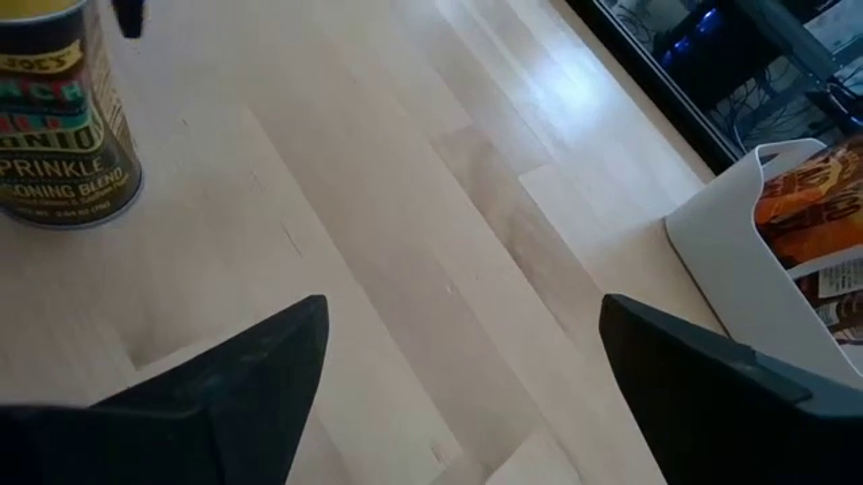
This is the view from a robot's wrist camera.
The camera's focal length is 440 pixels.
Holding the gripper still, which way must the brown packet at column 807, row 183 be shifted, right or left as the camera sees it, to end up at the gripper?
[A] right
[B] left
B
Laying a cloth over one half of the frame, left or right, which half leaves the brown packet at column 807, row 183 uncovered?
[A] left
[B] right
A
